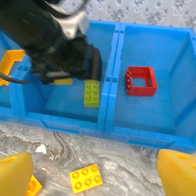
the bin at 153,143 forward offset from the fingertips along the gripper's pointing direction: 13.9 cm.
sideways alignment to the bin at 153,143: Right by 10.1 cm.
